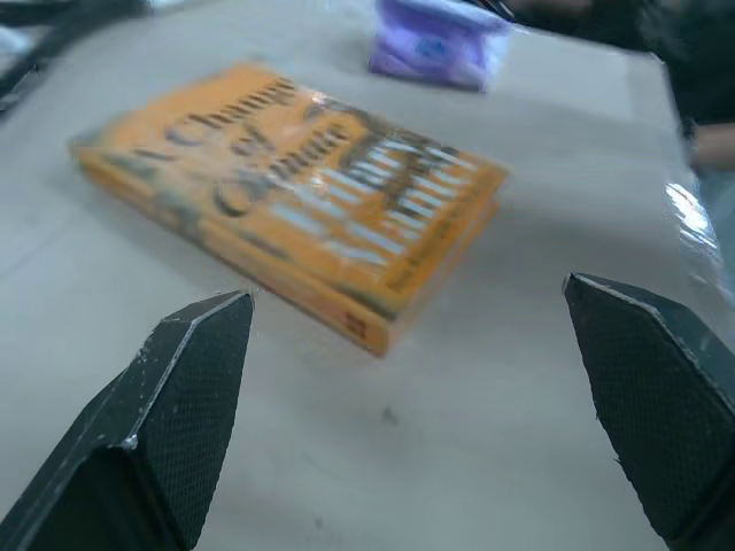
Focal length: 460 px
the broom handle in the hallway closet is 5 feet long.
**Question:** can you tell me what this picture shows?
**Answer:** it's a slightly blurry view from a gripper with two dark jaws, looking at an orange paperback on a pale surface with a purple packet behind it.

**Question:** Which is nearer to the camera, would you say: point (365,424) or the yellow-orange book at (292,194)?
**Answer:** Point (365,424), by the look of it.

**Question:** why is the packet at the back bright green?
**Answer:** it's not green, it's purple.

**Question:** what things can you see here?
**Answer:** a book, a purple packet, a pale tabletop and two dark gripper jaws.

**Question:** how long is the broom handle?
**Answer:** 5 feet

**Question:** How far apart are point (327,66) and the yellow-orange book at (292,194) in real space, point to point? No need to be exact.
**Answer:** 24 cm or so.

